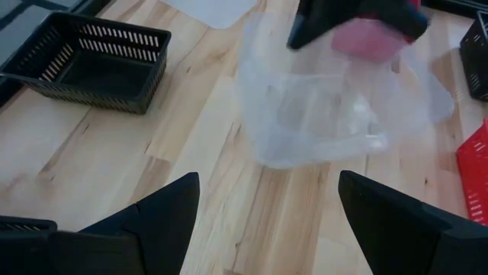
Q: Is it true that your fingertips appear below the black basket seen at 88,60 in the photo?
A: Yes.
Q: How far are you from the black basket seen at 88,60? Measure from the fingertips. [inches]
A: 13.7 in.
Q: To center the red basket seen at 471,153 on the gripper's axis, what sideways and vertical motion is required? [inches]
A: 10.5 in right / 2.5 in down.
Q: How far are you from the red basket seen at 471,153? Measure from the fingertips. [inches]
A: 13.0 in.
